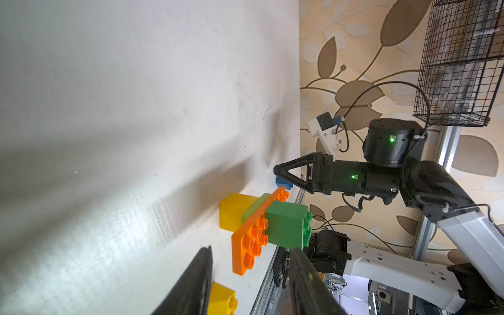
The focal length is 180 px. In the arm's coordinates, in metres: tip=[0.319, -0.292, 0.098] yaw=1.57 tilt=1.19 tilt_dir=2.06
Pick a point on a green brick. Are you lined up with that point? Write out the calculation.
Green brick: at (288, 225)
Going straight down, the gripper lands at: (151, 230)
Error right in the picture ≈ 0.078 m
Error up in the picture ≈ -0.012 m (measured parallel to the ground, though from here the point appears above the landing spot)
Picture right, in the arm's axes = (cos(yaw), sin(yaw)) = (cos(1.57), sin(1.57)) = (0.001, 1.000)
Picture up, in the arm's axes = (-sin(yaw), cos(yaw)) = (-1.000, 0.001)
Move = error right × picture right + error up × picture up = 0.078 × (0.001, 1.000) + (-0.012) × (-1.000, 0.001) = (0.012, 0.078) m
Target = tip + move = (0.319, -0.292) + (0.012, 0.078) = (0.331, -0.214) m
Length of the move = √(0.012² + 0.078²) = 0.079 m
Lined up (within 0.02 m)? 0.079 ≥ 0.02, so no
